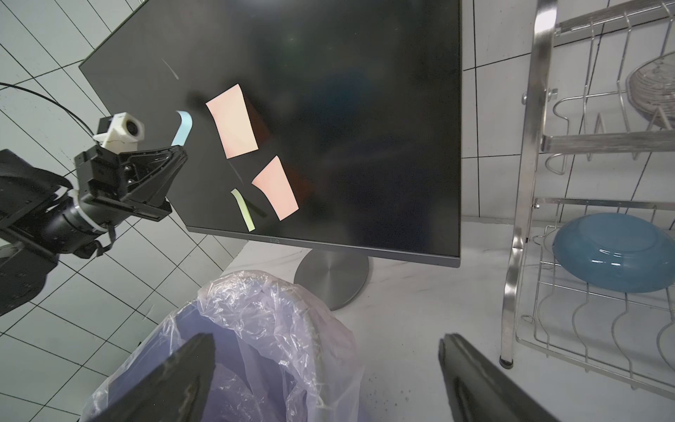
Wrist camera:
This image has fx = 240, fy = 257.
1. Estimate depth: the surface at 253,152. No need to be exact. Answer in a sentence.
The camera sees the surface at 253,152 at a depth of 35 centimeters.
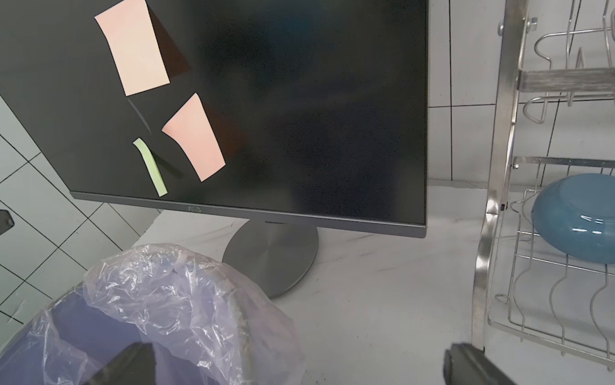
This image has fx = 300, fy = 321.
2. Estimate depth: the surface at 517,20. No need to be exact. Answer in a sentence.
The camera sees the surface at 517,20 at a depth of 20 centimeters.
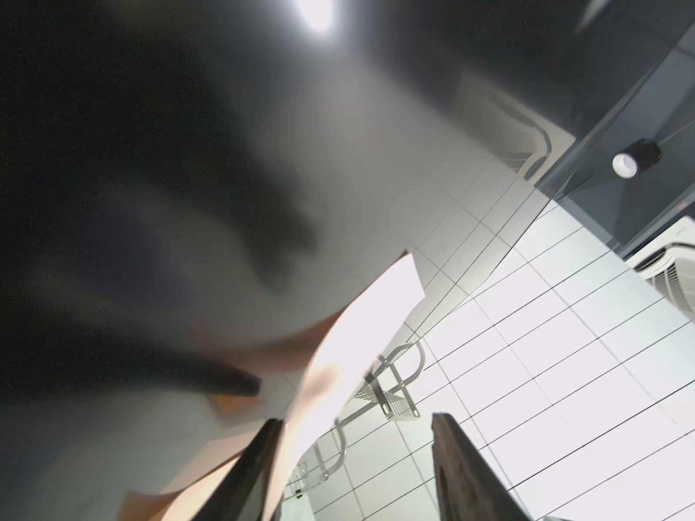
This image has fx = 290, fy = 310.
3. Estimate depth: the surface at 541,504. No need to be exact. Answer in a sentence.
The camera sees the surface at 541,504 at a depth of 59 centimeters.
